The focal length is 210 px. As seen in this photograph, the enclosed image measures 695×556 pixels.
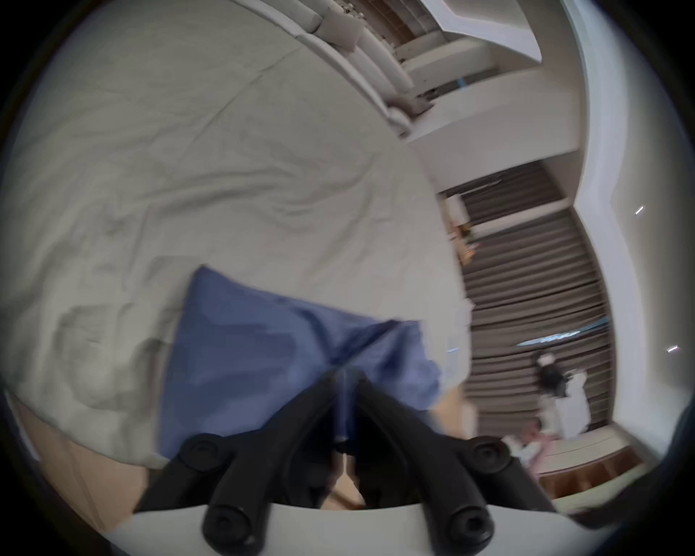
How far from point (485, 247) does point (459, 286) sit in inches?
98.63

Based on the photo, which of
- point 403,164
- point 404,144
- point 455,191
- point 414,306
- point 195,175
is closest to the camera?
point 195,175

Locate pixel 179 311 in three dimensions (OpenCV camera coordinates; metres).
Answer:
(-0.131, 0.025, 0.124)

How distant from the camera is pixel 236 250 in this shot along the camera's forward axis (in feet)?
0.557

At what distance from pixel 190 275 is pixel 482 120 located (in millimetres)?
2172

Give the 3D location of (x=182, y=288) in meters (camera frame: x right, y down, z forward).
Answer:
(-0.130, 0.008, 0.128)

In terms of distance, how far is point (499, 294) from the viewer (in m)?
2.461

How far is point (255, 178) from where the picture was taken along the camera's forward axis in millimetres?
194

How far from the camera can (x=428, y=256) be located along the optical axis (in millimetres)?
625

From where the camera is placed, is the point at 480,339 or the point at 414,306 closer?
the point at 414,306

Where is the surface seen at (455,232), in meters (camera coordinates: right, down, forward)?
(1.093, -0.466, 1.860)

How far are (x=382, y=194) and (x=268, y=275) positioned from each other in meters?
0.360

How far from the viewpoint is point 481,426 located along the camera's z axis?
6.687ft

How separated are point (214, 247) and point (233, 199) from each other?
0.054 meters

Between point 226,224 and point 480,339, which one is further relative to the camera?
point 480,339

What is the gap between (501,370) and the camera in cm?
214.2

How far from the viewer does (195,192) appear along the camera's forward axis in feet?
0.459

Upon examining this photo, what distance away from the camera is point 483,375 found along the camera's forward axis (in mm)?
2294

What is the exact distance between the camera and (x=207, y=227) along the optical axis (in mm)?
148

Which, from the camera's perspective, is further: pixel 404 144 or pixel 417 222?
pixel 404 144

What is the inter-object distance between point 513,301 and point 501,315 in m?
0.272

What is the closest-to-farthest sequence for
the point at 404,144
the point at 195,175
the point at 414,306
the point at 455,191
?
the point at 195,175 → the point at 414,306 → the point at 404,144 → the point at 455,191

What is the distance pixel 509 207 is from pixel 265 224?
150.85 inches
